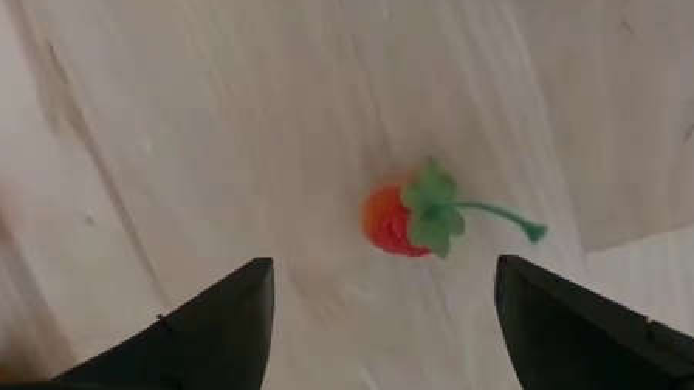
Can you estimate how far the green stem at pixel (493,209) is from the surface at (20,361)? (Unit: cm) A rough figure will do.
19 cm
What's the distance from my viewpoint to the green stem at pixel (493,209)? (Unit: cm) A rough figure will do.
16 cm
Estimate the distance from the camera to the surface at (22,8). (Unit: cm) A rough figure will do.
16 cm
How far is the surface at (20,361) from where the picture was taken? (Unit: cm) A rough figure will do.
20 cm
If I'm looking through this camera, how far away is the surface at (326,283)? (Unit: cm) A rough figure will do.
17 cm
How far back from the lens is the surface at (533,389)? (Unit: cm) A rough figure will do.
9 cm
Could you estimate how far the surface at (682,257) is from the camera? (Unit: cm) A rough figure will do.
16 cm
